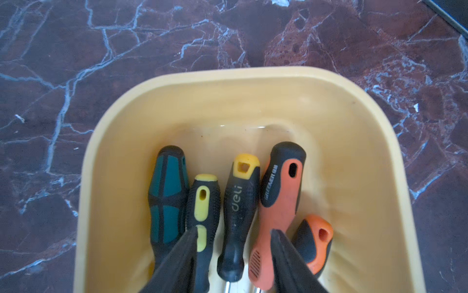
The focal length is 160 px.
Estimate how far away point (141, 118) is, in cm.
10.1
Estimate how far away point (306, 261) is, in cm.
11.6
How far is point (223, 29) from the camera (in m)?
0.166
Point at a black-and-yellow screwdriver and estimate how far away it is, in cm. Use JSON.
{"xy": [240, 203], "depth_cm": 11.9}
